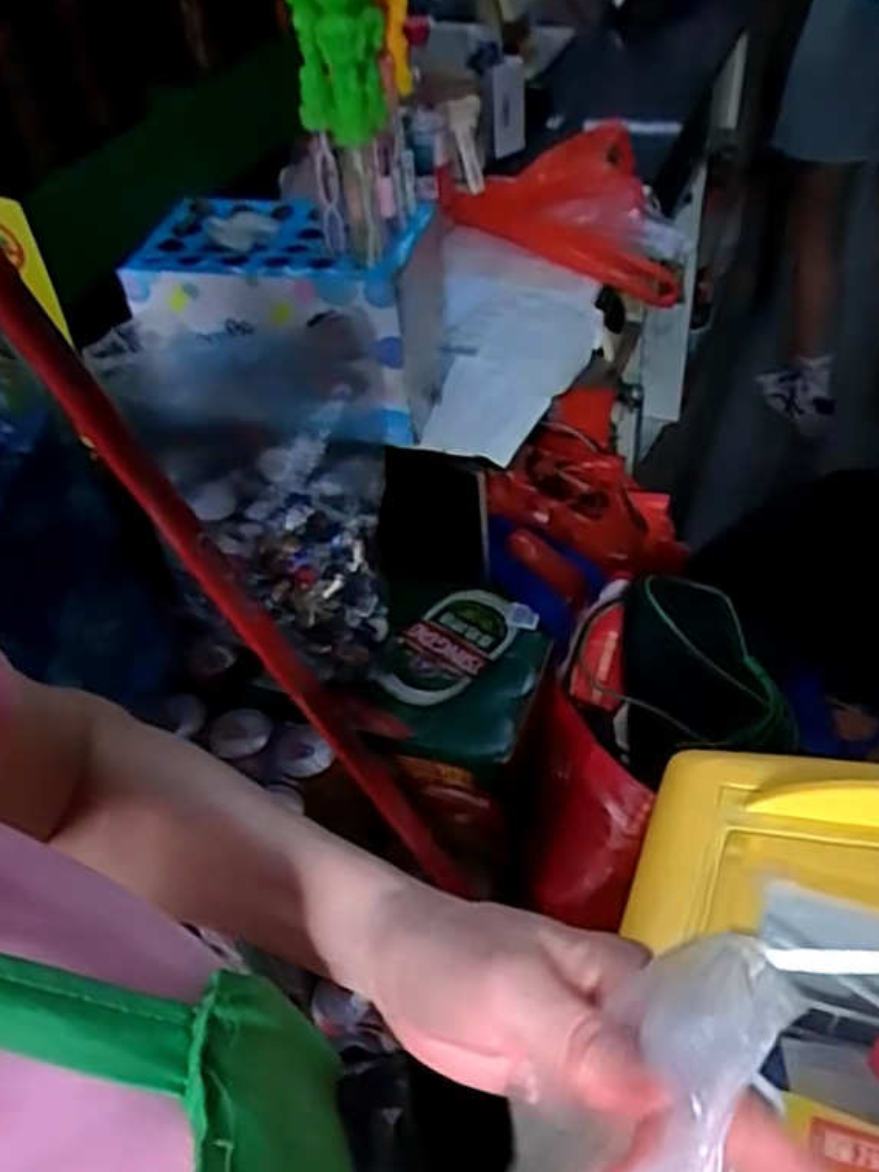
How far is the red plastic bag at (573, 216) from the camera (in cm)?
101.0
